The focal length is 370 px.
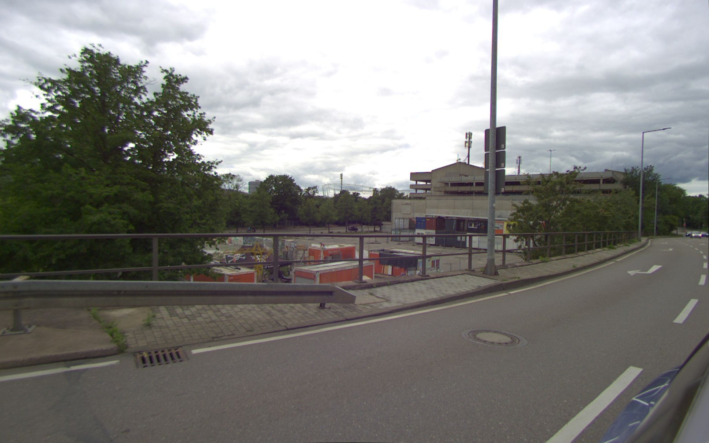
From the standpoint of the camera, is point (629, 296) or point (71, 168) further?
point (71, 168)

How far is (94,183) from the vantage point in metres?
13.3

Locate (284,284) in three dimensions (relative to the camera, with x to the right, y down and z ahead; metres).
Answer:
(-5.98, 5.91, 33.35)

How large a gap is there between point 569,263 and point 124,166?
57.7 feet

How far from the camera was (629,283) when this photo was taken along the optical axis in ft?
32.8

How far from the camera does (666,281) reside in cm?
1042

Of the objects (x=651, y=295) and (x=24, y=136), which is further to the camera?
(x=24, y=136)

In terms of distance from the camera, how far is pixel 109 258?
1365 centimetres

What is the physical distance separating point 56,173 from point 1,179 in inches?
72.1

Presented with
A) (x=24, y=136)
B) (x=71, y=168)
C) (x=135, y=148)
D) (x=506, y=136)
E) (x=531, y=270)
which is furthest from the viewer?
(x=135, y=148)

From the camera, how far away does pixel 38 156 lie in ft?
47.5

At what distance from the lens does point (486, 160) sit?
9989 millimetres

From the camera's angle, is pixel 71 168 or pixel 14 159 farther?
pixel 14 159

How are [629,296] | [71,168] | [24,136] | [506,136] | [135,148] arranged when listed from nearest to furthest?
1. [629,296]
2. [506,136]
3. [71,168]
4. [24,136]
5. [135,148]

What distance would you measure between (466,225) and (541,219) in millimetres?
55252

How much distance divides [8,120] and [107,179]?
3.47 m

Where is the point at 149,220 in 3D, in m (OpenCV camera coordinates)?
(-9.09, 0.13, 16.60)

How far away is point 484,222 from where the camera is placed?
72.2 m

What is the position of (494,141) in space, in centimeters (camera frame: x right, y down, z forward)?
(381, -193, 966)

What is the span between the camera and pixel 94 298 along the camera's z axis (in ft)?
42.0

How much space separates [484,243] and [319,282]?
56382 millimetres

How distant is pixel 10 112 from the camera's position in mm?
13877

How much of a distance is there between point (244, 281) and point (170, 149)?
37.6ft
